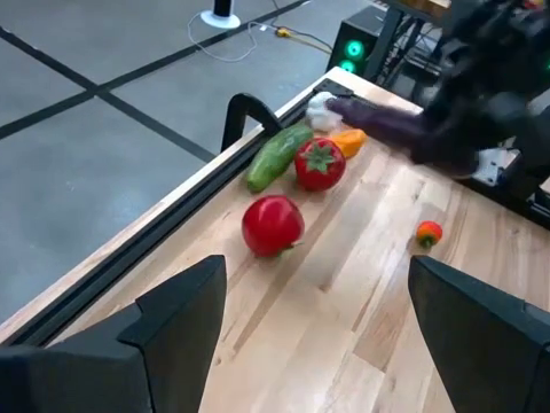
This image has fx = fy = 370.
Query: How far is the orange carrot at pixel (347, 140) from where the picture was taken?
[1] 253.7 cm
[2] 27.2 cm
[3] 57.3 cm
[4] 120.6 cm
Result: 3
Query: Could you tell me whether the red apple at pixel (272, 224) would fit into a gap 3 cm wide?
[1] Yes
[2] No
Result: 2
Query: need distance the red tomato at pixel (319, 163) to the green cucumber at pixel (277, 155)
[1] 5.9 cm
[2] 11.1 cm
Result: 1
